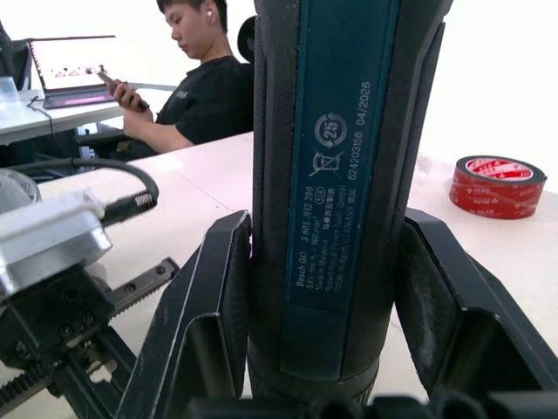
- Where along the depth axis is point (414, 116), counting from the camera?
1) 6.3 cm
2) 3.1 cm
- 1)
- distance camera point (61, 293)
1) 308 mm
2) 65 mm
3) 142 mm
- 3)
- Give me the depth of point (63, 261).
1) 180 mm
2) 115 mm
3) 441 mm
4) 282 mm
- 2)
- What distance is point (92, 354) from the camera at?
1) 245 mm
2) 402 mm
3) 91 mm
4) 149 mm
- 4)
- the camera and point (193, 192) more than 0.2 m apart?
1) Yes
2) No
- 1)
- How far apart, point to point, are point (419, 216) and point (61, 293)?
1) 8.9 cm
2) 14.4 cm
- 2)
